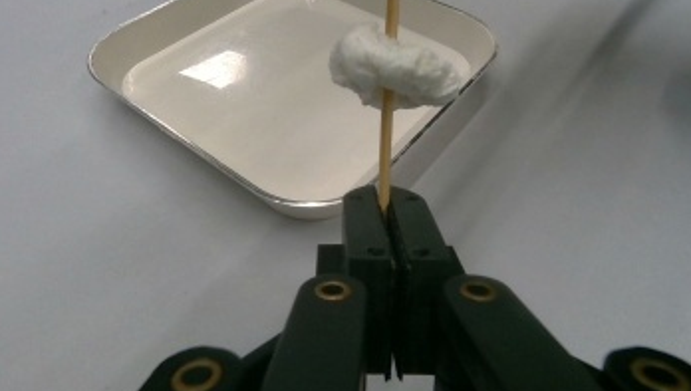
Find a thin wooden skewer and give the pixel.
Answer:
(388, 141)

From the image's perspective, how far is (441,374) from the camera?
75 millimetres

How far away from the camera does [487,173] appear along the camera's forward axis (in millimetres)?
181

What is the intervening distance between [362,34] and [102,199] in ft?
0.406

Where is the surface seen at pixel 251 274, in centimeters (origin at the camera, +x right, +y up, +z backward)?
(-3.3, -2.7, -14.8)

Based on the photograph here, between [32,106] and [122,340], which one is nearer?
[122,340]

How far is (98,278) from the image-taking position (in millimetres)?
144

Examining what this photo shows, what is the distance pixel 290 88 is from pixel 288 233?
81 millimetres

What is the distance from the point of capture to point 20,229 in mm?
155

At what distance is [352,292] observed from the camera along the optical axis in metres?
0.070

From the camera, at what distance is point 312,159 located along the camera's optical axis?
0.179 meters

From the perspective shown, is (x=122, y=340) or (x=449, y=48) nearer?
(x=122, y=340)

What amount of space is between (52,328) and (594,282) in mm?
181

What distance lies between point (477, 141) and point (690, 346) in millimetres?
103

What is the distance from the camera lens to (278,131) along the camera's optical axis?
0.617 feet

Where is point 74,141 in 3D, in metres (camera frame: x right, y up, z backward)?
(-0.117, 0.023, -0.182)

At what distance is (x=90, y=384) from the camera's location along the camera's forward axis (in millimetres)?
124

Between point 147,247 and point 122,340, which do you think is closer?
point 122,340

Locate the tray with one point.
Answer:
[161,120]
